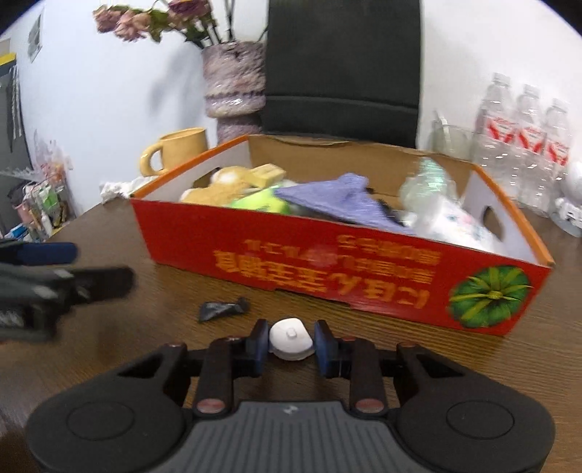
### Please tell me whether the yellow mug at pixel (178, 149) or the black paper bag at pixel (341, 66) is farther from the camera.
yellow mug

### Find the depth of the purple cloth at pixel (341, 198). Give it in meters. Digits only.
0.24

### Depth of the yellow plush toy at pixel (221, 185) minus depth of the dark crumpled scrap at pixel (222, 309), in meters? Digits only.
0.06

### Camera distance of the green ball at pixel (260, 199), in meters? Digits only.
0.22

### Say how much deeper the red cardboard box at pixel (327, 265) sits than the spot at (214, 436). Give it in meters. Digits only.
0.13

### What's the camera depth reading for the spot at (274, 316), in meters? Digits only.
0.19

